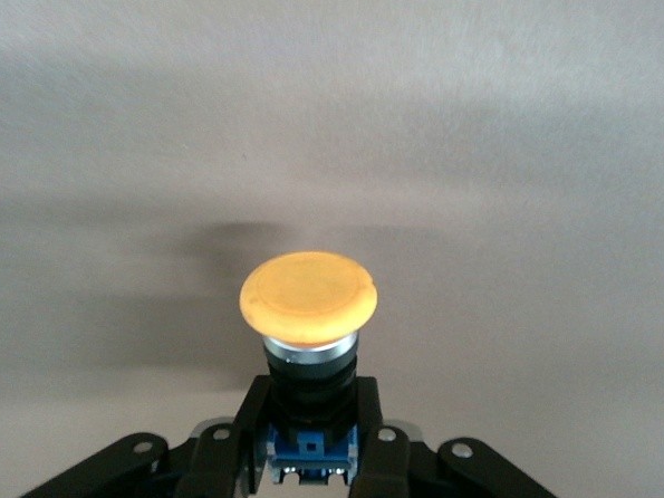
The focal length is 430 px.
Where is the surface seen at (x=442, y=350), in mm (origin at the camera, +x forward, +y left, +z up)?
(214, -55, -50)

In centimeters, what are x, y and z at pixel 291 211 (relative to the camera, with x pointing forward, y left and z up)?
(18.0, 1.7, 1.5)

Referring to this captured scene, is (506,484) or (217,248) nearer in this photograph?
(506,484)

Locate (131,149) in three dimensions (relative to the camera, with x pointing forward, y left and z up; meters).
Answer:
(0.165, 0.076, 0.038)

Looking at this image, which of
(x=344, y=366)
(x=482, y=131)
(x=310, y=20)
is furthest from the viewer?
(x=482, y=131)

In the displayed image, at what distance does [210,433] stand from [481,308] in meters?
0.140

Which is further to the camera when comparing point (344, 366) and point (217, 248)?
point (217, 248)

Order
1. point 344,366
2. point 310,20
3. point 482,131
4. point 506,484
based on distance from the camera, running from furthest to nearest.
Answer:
point 482,131
point 310,20
point 344,366
point 506,484

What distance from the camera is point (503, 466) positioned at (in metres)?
0.102

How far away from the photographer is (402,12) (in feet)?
0.519

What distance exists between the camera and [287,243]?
0.608 feet

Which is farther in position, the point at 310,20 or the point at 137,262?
the point at 137,262

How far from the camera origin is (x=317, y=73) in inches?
6.40

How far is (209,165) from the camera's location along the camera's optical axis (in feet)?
0.559

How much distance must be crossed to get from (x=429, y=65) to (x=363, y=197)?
57 millimetres

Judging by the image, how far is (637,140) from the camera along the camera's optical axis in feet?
0.608

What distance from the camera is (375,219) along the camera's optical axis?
0.609 feet

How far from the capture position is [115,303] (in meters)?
0.187

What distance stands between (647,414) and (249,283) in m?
0.257

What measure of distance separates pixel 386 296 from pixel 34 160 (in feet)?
0.497

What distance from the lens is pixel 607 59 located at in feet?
0.564

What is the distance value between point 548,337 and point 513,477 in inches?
5.46

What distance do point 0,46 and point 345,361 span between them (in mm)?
156
